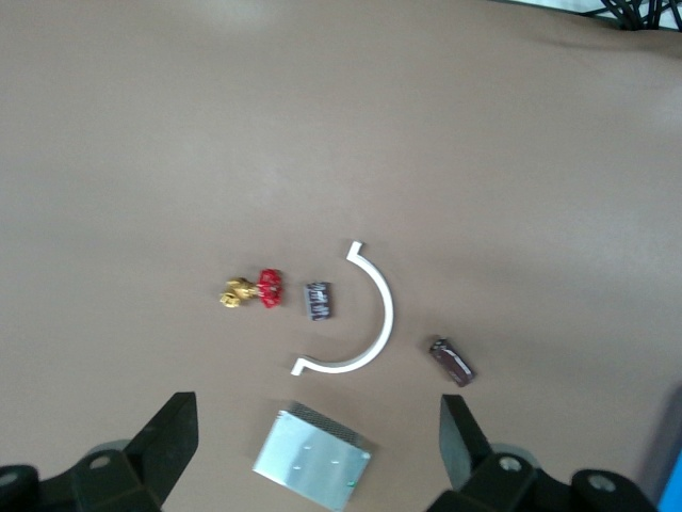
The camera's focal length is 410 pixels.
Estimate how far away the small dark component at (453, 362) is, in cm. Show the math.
True span: about 6.7 cm
Endpoints: (435, 342), (470, 382)
Span in the image = sqrt((470 - 435)^2 + (382 - 342)^2) = 53 px
Depth = focal length * true span / span in the image = 410 * 6.7 / 53 = 51.8 cm
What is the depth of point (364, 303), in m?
0.555
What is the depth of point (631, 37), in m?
0.491
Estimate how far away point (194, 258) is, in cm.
57.4
